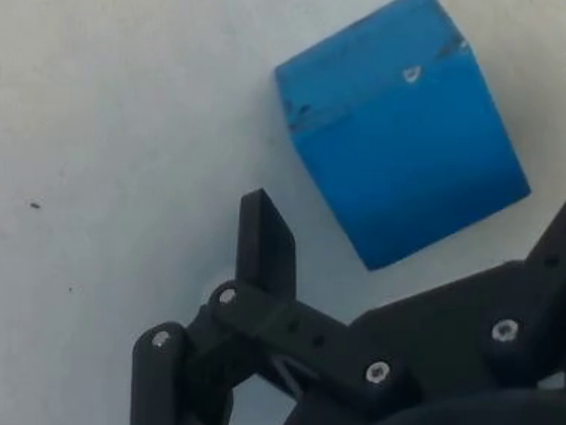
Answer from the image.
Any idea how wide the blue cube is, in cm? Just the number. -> 4.8
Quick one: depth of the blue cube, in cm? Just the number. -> 23.5
